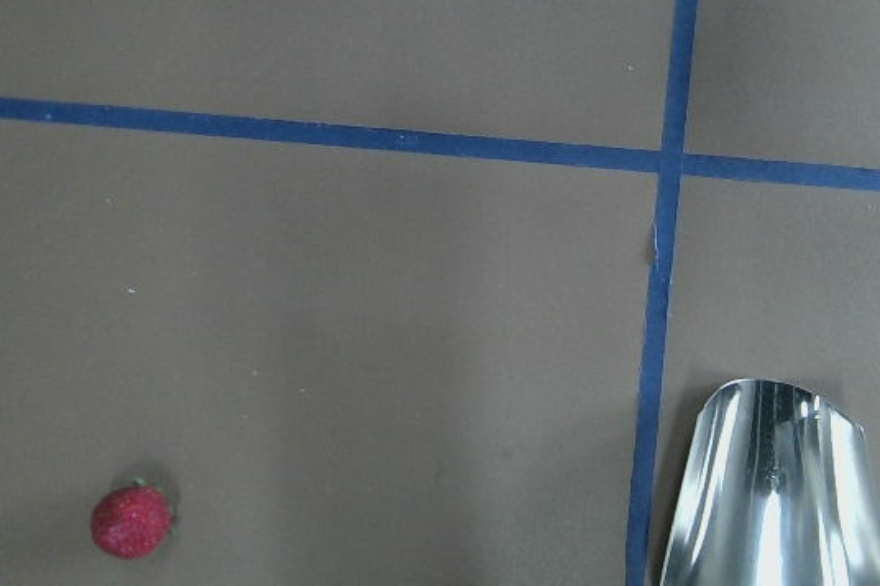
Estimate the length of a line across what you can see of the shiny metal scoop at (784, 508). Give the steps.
True size: about 8.6 cm
Edge pixels: (677, 508), (875, 508)
Size in the image = 875 - 677 = 198 px
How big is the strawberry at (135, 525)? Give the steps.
True size: about 3.1 cm
Edge pixels: (106, 496), (156, 546)
Size in the image = sqrt((156 - 106)^2 + (546 - 496)^2) = 71 px
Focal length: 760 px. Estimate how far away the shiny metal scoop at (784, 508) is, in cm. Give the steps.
Distance from the camera = focal length * true size / size in the image = 760 * 8.6 / 198 = 33.0 cm
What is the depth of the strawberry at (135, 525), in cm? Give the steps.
Distance from the camera = focal length * true size / size in the image = 760 * 3.1 / 71 = 33.2 cm
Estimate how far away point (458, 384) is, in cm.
34.6
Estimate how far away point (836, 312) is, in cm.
34.2
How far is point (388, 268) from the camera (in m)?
0.346
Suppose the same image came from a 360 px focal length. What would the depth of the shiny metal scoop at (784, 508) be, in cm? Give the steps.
Distance from the camera = focal length * true size / size in the image = 360 * 8.6 / 198 = 15.6 cm
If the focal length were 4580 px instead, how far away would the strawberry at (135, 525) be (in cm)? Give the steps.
Distance from the camera = focal length * true size / size in the image = 4580 * 3.1 / 71 = 200.0 cm
